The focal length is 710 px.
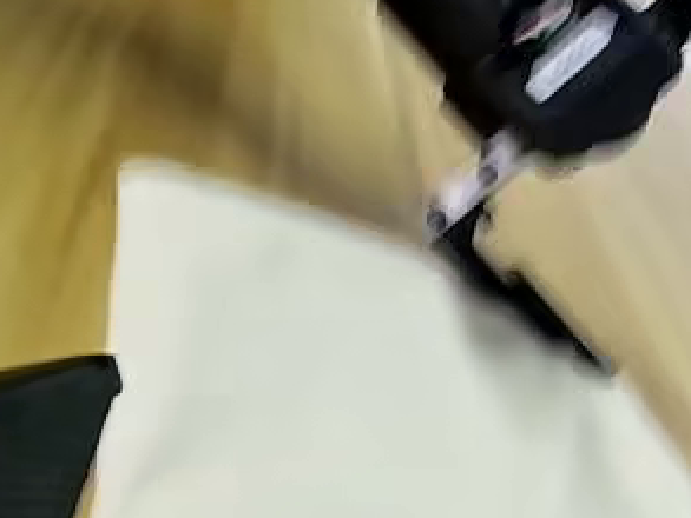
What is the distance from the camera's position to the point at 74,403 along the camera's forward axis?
3.43 inches

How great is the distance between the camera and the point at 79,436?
3.49 inches

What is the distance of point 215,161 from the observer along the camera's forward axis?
0.262 metres

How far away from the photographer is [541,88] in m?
0.226

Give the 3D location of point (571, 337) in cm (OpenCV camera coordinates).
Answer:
(9.3, 3.3, 28.7)

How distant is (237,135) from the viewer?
0.281m

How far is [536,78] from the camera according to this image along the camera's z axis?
8.94 inches

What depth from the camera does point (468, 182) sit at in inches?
10.46

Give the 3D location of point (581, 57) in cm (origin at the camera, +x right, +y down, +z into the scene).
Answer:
(7.3, -6.2, 22.3)

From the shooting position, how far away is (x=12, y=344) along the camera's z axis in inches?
6.58

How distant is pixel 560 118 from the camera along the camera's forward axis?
0.739 ft

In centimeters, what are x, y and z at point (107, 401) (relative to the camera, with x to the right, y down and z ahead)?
(-3.1, 1.9, 9.5)
